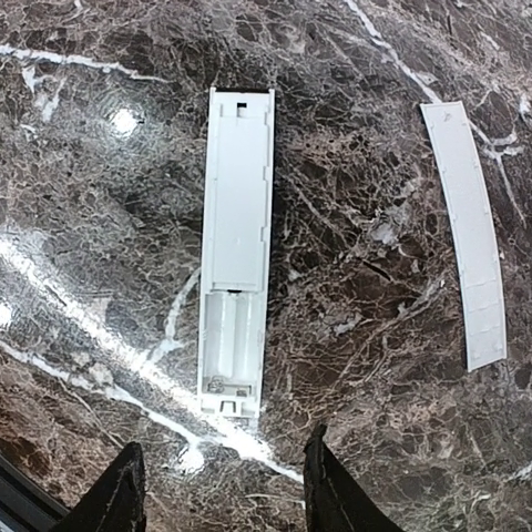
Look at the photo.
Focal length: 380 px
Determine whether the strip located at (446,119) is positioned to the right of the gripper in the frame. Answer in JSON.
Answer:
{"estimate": true}
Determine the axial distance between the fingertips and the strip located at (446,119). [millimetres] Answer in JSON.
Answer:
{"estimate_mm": 129}
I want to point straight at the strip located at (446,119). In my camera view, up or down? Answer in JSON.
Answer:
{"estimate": "up"}
